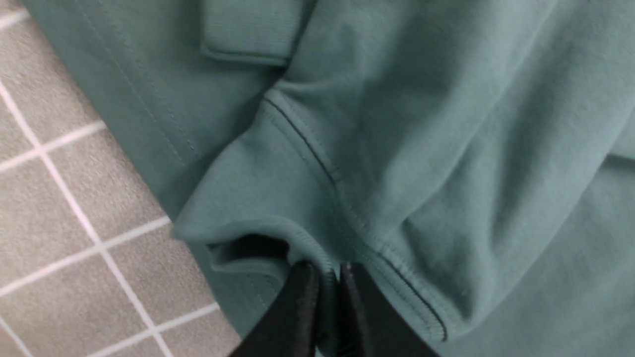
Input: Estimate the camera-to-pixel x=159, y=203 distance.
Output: 6.3 inches
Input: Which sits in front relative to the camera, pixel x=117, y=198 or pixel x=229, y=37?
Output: Pixel x=229, y=37
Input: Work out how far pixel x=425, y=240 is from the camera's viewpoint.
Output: 6.2 inches
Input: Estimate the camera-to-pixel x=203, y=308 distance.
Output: 6.9 inches
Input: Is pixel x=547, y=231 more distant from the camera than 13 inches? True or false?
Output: False
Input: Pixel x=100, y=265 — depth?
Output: 6.6 inches
